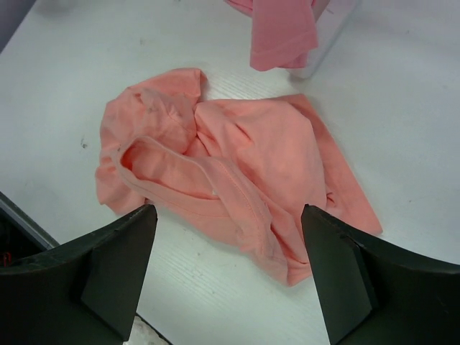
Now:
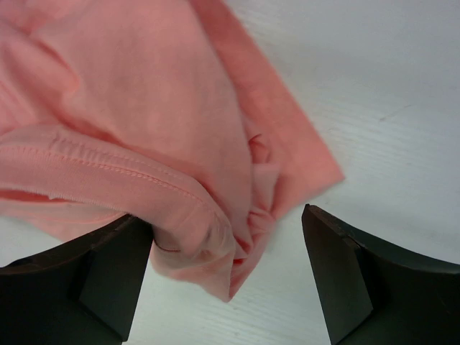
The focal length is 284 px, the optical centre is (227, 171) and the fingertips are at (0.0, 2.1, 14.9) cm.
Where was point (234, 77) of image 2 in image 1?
[321, 160]
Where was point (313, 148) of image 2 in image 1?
[363, 208]
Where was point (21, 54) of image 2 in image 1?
[228, 128]
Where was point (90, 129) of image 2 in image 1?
[245, 166]
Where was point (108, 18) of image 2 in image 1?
[272, 120]
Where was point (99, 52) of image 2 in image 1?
[265, 133]
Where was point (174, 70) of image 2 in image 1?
[297, 148]
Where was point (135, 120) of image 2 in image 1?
[273, 165]
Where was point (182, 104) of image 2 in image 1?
[297, 163]
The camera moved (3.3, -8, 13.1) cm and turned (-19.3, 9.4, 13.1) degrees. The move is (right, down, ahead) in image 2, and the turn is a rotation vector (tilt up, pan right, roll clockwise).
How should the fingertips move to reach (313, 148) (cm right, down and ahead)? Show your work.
In image 1: (363, 208)
Lens distortion: small
With the camera's turn undone = (363, 208) rotated by (19.3, -9.4, -13.1) degrees = (306, 87)
Parallax in y = 87 - 148 = -61 px
Pixels from centre = 87 - 171 = -84 px
Depth = (focal length · move down - pixels from centre · move ahead) / parallax = (284 · (-8) - (-84) · 13.1) / (-61) = (-2272 - (-1100.4)) / (-61) = -1171.6 / (-61) = 19.2 cm
Right of the camera = (x - centre x) · depth / focal length = (313 - 227) · 19.2 / 284 = 5.8 cm
Down from the camera = (y - centre y) · depth / focal length = (148 - 171) · 19.2 / 284 = -1.6 cm
Offset = (right, down, depth) - fingertips = (5.8, -1.6, 19.2) - (0.0, 2.1, 14.9) = (5.8, -3.7, 4.3) cm
Between the fingers? no
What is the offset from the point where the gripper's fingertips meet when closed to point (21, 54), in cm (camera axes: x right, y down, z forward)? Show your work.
In image 1: (228, 128)
Lens distortion: small
With the camera's turn undone = (228, 128) rotated by (19.3, -9.4, -13.1) degrees = (155, 26)
Parallax in x = 155 - 21 = 134 px
Pixels from centre = 155 - 227 = -72 px
Depth = (focal length · move right - pixels from centre · move ahead) / parallax = (284 · 3.3 - (-72) · 13.1) / 134 = (937.2 - (-943.2)) / 134 = 1880.4 / 134 = 14.0 cm
Right of the camera = (x - centre x) · depth / focal length = (21 - 227) · 14.0 / 284 = -10.2 cm
Down from the camera = (y - centre y) · depth / focal length = (54 - 171) · 14.0 / 284 = -5.8 cm
Offset = (right, down, depth) - fingertips = (-10.2, -5.8, 14.0) - (0.0, 2.1, 14.9) = (-10.2, -7.9, -0.9) cm
Between the fingers? no
